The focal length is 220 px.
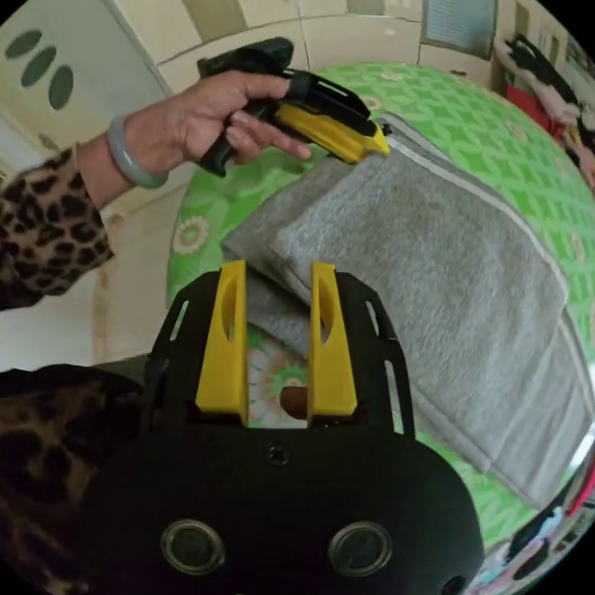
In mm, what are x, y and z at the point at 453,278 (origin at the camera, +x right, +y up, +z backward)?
(172, 20, -204)

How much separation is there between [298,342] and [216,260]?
0.172 meters

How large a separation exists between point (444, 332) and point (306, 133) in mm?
278

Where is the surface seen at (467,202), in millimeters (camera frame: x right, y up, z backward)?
(229, 124, -223)

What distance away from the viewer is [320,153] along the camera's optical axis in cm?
30.8

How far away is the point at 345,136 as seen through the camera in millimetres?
221

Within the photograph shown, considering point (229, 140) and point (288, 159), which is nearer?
point (229, 140)

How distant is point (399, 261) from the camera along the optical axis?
0.711 ft

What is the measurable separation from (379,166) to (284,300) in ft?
0.682

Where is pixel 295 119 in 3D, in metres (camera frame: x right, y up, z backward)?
(0.002, 0.214, -0.209)

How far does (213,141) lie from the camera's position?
0.614 feet

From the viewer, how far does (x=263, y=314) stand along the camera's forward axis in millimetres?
224

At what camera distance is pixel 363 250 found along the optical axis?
0.721 ft

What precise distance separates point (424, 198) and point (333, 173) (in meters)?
0.121

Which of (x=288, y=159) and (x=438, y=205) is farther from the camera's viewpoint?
(x=288, y=159)

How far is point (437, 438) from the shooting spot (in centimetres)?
18.7

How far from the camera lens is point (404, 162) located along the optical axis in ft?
0.800

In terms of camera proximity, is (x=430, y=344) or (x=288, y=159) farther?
(x=288, y=159)

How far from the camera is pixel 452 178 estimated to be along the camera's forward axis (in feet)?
0.769

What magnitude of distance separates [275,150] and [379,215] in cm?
23.3

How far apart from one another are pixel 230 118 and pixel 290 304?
0.216m
